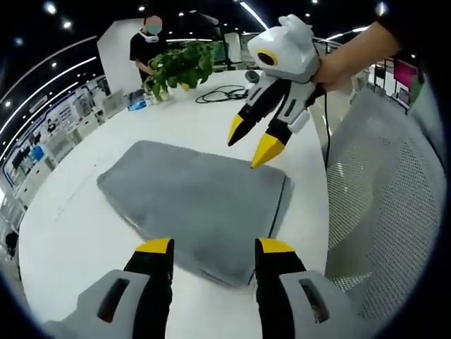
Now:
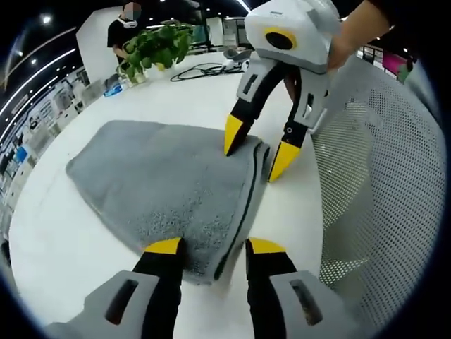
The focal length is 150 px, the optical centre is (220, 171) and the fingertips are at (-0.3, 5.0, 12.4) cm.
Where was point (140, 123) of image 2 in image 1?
[172, 147]
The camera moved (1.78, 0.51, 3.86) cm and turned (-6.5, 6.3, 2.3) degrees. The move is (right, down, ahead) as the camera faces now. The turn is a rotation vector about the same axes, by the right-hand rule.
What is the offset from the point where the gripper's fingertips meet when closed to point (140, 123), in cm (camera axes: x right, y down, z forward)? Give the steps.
In image 1: (172, 147)
Lens distortion: too large to triangulate
Depth ≈ 25.0 cm
Right of the camera ≈ -15.6 cm
Down from the camera ≈ -9.4 cm
From the fingertips = (right, down, depth) − fingertips = (-15.6, -9.4, 25.0) − (-0.3, 5.0, 12.4) = (-15.3, -14.4, 12.6) cm
If I closed now, would that point be between the fingertips? no
